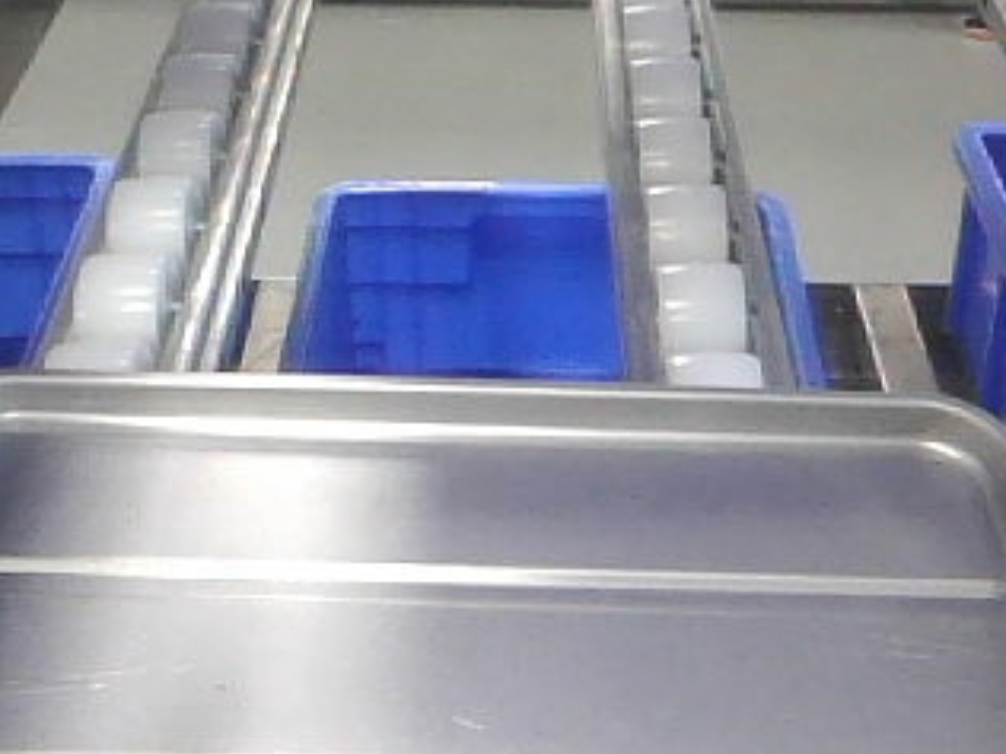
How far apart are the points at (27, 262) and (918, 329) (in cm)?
68.1
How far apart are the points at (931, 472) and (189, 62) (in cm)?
29.0
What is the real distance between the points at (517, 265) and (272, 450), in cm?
77.6
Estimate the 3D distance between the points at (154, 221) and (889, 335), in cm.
87.3
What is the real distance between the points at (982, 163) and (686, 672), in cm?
89.2
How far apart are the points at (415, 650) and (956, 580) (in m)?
0.110
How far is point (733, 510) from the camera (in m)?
0.332
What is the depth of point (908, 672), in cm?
29.6
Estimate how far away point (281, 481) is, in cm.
33.9
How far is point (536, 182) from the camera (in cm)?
231.1
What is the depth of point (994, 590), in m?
0.314
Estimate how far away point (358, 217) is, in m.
1.103
